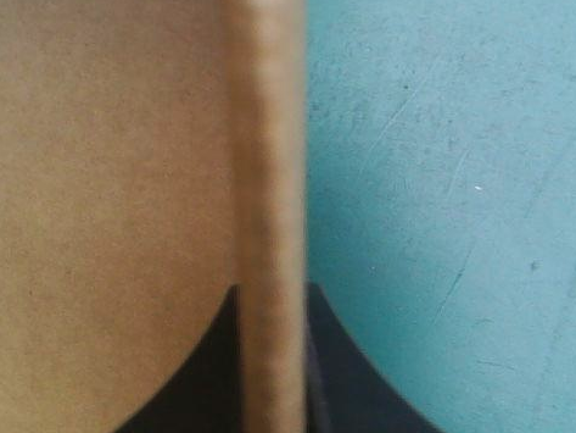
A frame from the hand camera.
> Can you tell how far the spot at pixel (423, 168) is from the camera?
Roughly 33.4 centimeters.
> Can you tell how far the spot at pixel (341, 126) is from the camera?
Roughly 34.2 centimeters.
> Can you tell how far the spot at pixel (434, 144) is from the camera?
Roughly 33.4 centimeters.
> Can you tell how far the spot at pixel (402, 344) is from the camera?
Roughly 33.1 centimeters.
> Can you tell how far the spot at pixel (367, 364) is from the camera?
Roughly 9.0 centimeters.
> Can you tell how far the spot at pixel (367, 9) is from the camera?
Roughly 34.3 centimeters.
